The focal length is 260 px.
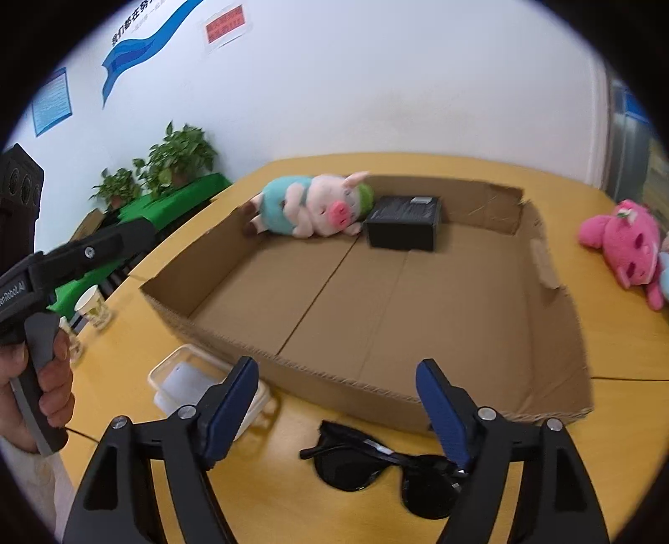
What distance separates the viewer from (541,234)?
226 mm

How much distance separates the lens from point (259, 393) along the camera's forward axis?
0.209 metres

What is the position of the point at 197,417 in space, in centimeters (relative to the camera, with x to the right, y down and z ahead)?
(-4.4, 4.1, 6.5)

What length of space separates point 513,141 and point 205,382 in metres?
1.018

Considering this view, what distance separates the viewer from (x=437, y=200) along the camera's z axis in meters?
0.359

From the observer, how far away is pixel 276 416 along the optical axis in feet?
0.695

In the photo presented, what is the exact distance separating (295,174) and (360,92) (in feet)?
1.284

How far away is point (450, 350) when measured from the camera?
8.92 inches

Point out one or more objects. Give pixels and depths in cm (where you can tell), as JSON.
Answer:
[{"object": "shallow cardboard tray", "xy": [556, 318]}, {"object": "black box", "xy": [404, 228], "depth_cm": 33.2}, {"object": "pig plush", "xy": [310, 205], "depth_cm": 37.1}]

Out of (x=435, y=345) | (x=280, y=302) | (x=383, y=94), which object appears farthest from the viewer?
(x=383, y=94)

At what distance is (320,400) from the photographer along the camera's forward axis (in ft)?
0.645

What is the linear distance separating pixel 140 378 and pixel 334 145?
3.162 ft

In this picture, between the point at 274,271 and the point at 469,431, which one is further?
the point at 274,271

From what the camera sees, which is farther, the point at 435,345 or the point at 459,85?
the point at 459,85

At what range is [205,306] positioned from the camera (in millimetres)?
337

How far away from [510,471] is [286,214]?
1.388ft

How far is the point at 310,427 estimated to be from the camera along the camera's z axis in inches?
7.88

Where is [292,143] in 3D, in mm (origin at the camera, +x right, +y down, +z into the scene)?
(-179, -606, 942)
